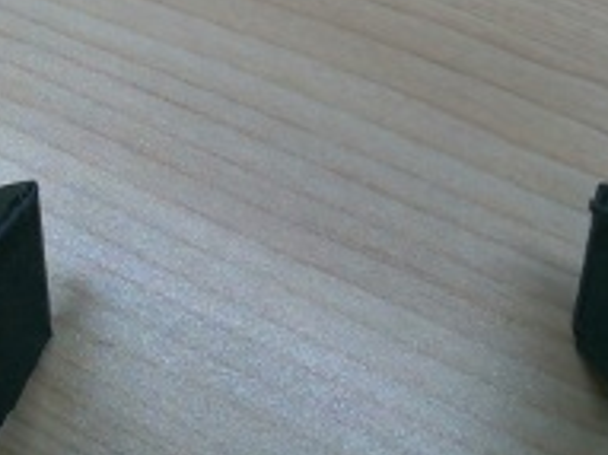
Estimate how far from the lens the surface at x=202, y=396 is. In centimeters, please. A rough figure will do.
10 centimeters.

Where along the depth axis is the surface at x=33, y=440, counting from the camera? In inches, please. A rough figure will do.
4 inches.

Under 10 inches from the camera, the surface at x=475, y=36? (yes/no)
Yes.

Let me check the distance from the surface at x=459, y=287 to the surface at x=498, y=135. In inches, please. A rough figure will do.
1 inch.

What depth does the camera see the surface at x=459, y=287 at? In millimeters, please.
109 millimeters.

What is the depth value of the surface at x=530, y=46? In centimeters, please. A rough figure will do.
13 centimeters.

